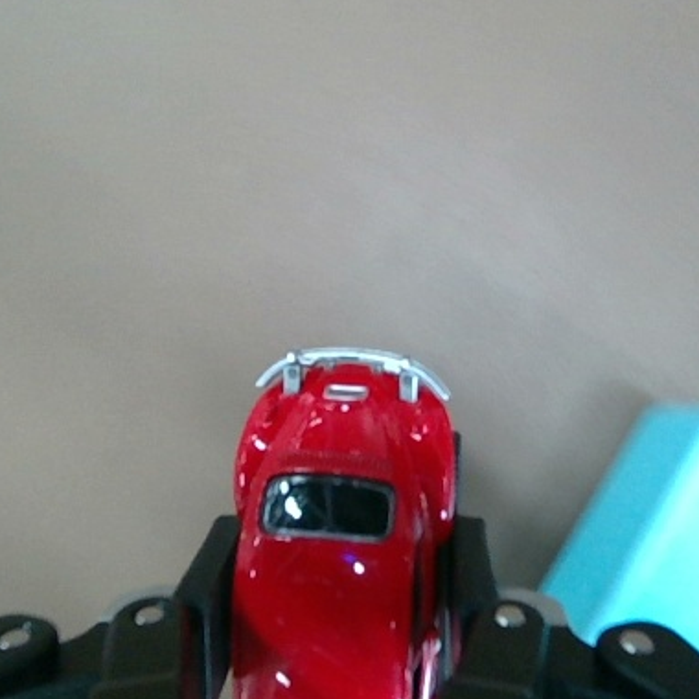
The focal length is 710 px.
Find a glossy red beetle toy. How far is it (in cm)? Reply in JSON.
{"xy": [343, 556], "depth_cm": 12.5}
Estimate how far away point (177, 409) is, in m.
0.34
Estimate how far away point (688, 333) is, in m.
0.33
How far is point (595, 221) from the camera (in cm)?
33.1
